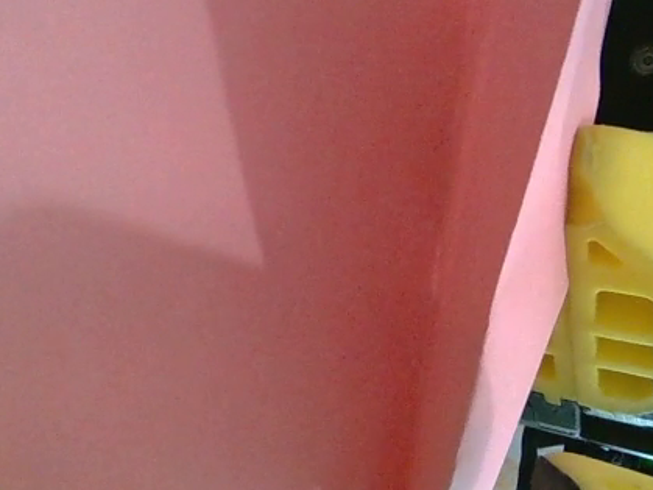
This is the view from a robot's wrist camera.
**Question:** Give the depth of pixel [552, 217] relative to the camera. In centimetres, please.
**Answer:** Depth: 9.3 centimetres.

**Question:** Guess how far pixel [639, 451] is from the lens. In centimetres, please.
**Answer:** I'd say 14.6 centimetres.

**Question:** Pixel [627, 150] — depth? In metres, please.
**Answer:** 0.101 metres.

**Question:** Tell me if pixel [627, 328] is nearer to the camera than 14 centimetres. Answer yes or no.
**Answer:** yes

